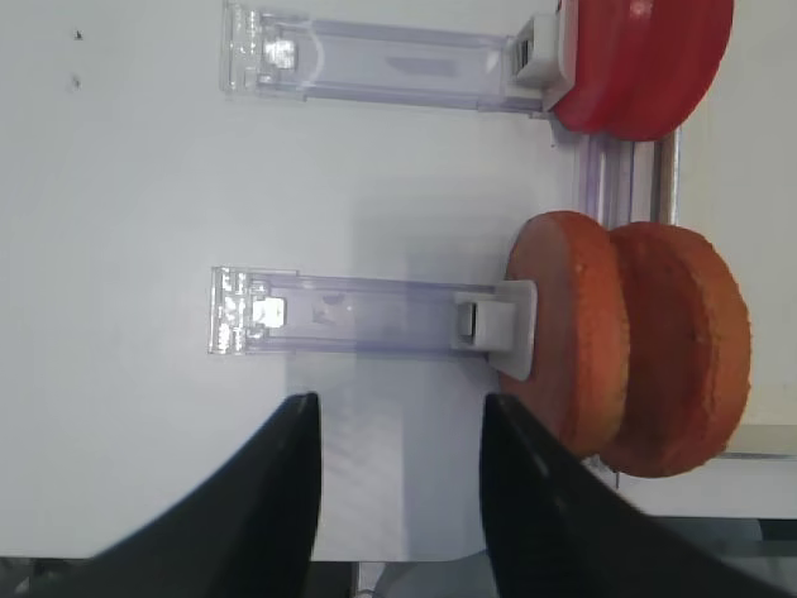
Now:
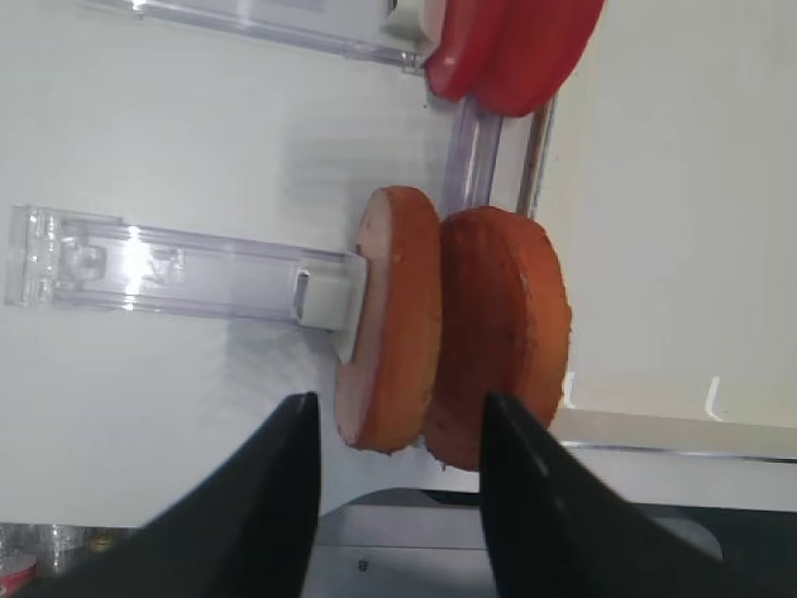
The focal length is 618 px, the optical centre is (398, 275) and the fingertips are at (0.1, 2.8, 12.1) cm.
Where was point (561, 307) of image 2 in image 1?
[736, 303]
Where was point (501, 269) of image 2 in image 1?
[669, 274]
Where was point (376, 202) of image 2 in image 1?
[533, 229]
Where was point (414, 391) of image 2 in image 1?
[611, 390]
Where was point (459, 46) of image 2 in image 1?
[597, 83]
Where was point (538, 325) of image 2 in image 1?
[718, 320]
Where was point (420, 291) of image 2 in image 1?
[605, 294]
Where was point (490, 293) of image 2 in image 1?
[658, 300]
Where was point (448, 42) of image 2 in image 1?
[581, 83]
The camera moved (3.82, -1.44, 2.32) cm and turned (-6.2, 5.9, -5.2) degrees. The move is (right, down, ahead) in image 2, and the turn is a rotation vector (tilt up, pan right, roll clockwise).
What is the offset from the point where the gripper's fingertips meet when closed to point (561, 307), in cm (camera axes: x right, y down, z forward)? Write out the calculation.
Same point in image 1: (736, 303)
Lens distortion: small
Corrected for the turn = (736, 303) rotated by (6.2, -5.9, 5.2) degrees = (656, 263)
Parallax in x = 656 − 561 = 95 px
Pixels from centre = 656 − 398 = 258 px
Depth = (focal length × move right − pixels from centre × move ahead) ÷ parallax = (618 × 3.82 − 258 × 2.32) ÷ 95 = (2360.76 − 598.56) ÷ 95 = 1762.2 ÷ 95 = 18.5 cm
Right of the camera = (x − centre x) × depth ÷ focal length = (561 − 398) × 18.5 ÷ 618 = 4.9 cm
Down from the camera = (y − centre y) × depth ÷ focal length = (307 − 275) × 18.5 ÷ 618 = 1.0 cm
Offset = (right, down, depth) − fingertips = (4.9, 1.0, 18.5) − (0.1, 2.8, 12.1) = (4.8, -1.8, 6.4) cm
Between the fingers? no
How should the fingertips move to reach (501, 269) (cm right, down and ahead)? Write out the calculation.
Same point in image 1: (669, 274)
Lens distortion: small
Corrected for the turn = (669, 274) rotated by (6.2, -5.9, 5.2) degrees = (599, 229)
Parallax in x = 599 − 501 = 98 px
Pixels from centre = 599 − 398 = 201 px
Depth = (focal length × move right − pixels from centre × move ahead) ÷ parallax = (618 × 3.82 − 201 × 2.32) ÷ 98 = (2360.76 − 466.32) ÷ 98 = 1894.44 ÷ 98 = 19.3 cm
Right of the camera = (x − centre x) × depth ÷ focal length = (501 − 398) × 19.3 ÷ 618 = 3.2 cm
Down from the camera = (y − centre y) × depth ÷ focal length = (269 − 275) × 19.3 ÷ 618 = -0.2 cm
Offset = (right, down, depth) − fingertips = (3.2, -0.2, 19.3) − (0.1, 2.8, 12.1) = (3.1, -3.0, 7.2) cm
Between the fingers? no
